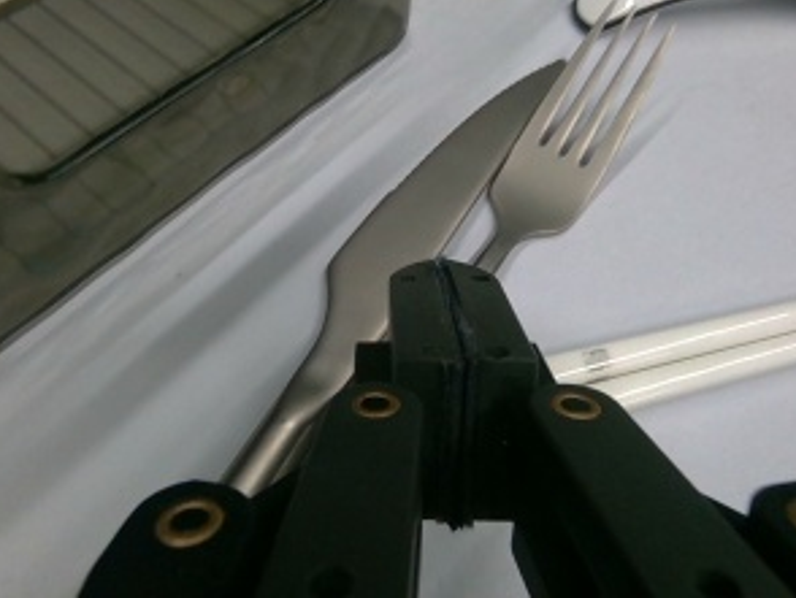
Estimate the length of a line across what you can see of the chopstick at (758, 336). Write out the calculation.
Actual span ≈ 1.3 cm
Edge pixels: (753, 312), (765, 368)
Span in pixels = √((765 - 753)² + (368 - 312)²) = 57 px
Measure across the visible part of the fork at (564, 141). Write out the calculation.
Actual span ≈ 2.4 cm
Edge pixels: (530, 122), (608, 166)
Span in pixels = √((608 - 530)² + (166 - 122)²) = 90 px
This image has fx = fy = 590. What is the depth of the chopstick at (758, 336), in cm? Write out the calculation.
Depth = focal length × actual span / span in pixels = 590 × 1.3 / 57 = 13.5 cm
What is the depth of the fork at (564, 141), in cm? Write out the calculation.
Depth = focal length × actual span / span in pixels = 590 × 2.4 / 90 = 15.7 cm
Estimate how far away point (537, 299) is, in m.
0.137
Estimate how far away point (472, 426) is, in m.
0.079
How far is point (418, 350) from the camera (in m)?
0.081
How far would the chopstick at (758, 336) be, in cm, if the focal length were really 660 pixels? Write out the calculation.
Depth = focal length × actual span / span in pixels = 660 × 1.3 / 57 = 15.1 cm
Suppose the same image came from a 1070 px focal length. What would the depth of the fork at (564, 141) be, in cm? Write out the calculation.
Depth = focal length × actual span / span in pixels = 1070 × 2.4 / 90 = 28.5 cm
